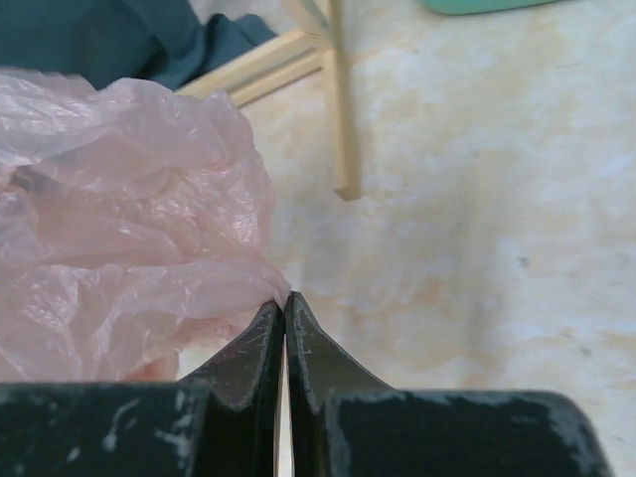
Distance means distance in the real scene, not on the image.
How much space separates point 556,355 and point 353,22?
0.303 meters

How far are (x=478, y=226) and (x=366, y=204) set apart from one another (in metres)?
0.080

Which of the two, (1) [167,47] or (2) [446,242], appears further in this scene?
(1) [167,47]

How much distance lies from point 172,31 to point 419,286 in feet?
1.100

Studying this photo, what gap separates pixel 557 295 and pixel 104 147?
236mm

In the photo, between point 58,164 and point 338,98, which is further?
point 338,98

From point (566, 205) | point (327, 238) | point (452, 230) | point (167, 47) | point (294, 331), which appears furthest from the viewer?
point (167, 47)

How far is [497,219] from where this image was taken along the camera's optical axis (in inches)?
10.57

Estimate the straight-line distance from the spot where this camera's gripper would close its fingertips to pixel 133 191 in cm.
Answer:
7.0

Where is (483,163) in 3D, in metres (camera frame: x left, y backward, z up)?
(-0.107, -0.283, 0.049)

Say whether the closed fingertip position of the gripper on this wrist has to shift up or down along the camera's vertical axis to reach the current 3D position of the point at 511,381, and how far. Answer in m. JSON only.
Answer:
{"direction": "down", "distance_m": 0.057}

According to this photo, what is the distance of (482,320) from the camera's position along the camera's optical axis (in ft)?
0.839

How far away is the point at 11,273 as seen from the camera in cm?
14.5

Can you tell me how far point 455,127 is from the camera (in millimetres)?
299

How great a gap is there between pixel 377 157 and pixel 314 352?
0.820ft

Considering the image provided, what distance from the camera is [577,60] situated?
0.895 feet

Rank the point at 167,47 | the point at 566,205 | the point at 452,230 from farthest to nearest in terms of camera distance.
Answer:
the point at 167,47
the point at 452,230
the point at 566,205

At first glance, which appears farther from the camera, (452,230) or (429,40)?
(429,40)

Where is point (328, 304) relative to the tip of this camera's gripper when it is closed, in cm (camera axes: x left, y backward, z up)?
(-1.8, -15.9, -2.6)

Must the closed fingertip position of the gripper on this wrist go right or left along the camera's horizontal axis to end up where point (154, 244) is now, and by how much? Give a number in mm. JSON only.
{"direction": "left", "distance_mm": 49}

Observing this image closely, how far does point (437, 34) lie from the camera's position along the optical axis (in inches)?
12.95

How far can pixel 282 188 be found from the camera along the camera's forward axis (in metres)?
0.359

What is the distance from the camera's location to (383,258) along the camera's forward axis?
11.70 inches

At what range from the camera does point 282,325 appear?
0.379ft

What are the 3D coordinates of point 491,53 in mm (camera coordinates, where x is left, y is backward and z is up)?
(-120, -302, 128)

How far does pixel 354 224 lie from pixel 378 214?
0.019m

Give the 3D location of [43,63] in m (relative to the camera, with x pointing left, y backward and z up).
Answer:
(0.248, -0.373, 0.158)
